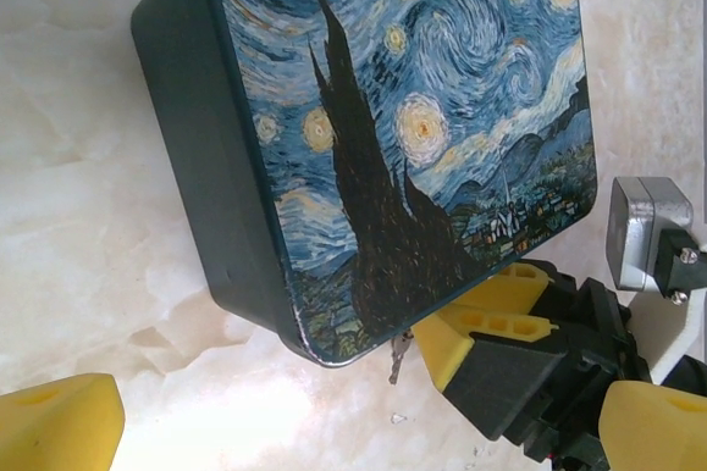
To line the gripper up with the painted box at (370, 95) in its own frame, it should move 0.2 centimeters to the right and 4.5 centimeters up.
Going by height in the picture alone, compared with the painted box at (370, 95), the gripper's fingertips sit lower.
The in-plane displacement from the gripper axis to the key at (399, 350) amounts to 2.0 centimeters to the right and 10.1 centimeters down.
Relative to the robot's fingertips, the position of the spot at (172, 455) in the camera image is lower.
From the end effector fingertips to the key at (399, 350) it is 16.8 centimeters.
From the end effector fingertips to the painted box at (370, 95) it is 8.8 centimeters.
